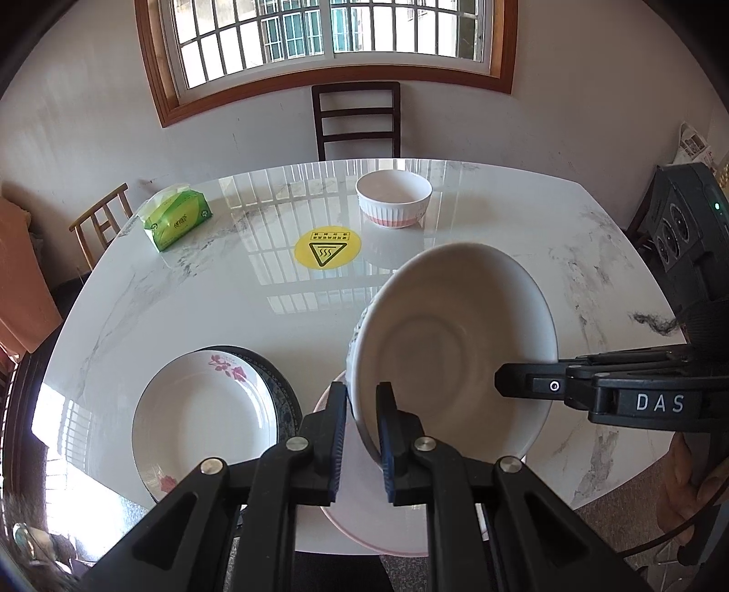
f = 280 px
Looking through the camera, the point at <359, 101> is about 86.3 cm away.
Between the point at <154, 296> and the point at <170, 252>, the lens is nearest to the point at <154, 296>.
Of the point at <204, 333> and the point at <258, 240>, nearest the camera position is the point at <204, 333>.
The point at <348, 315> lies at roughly 31.9 cm from the camera.
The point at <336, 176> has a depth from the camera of 52.8 cm.
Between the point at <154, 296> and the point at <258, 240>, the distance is 19.8 cm.
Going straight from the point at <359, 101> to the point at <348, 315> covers 99.8 cm.
